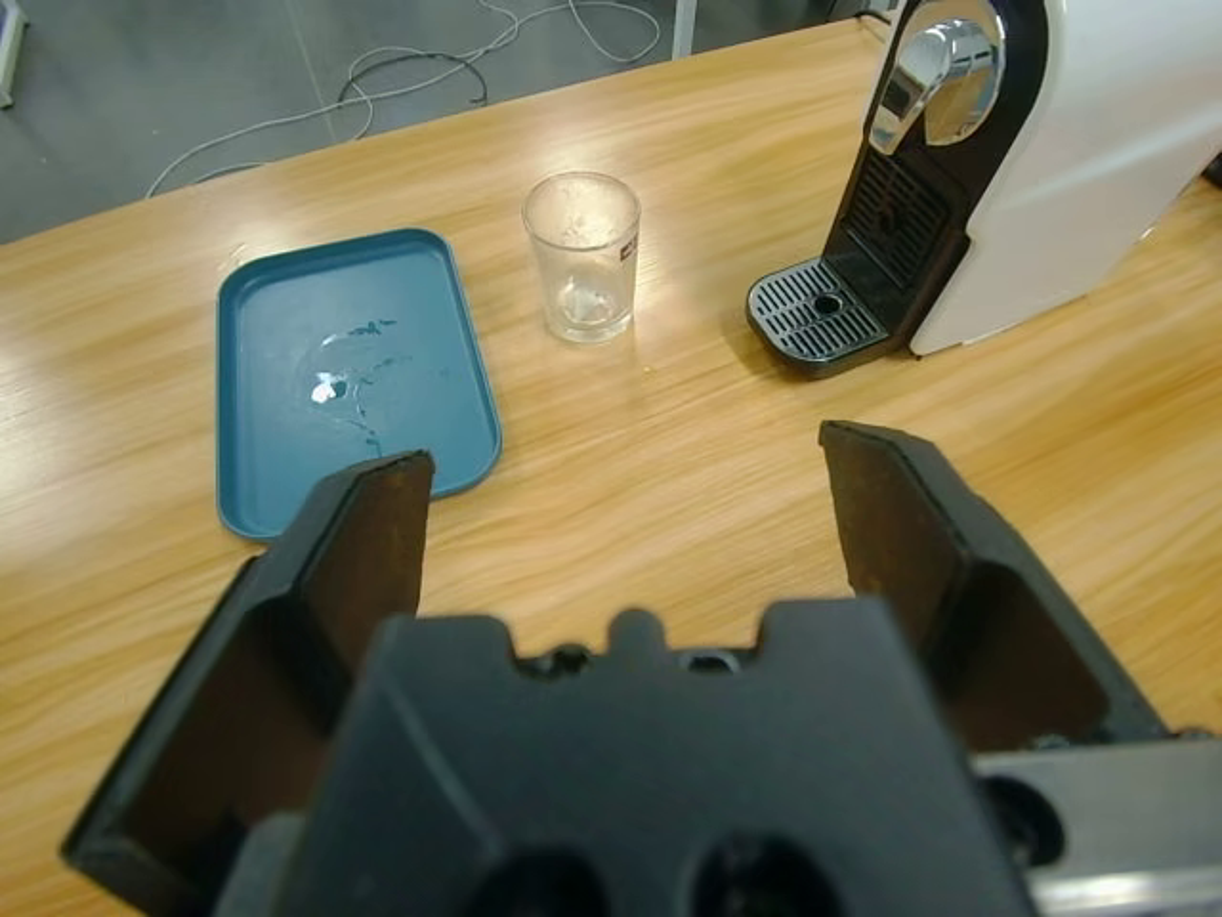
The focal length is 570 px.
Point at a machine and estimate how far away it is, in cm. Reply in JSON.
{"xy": [993, 155], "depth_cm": 26.4}
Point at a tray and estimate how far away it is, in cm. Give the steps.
Location: (354, 373)
Edges: (217, 411), (476, 346)
Size in the image = √((476 − 217)² + (411 − 346)²) = 267 px
Physical size ≈ 17.2 cm
Depth = focal length × physical size ÷ size in the image = 570 × 17.2 ÷ 267 = 36.7 cm
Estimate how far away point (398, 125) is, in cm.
174.3
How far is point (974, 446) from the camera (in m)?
0.368
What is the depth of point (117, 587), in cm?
32.3
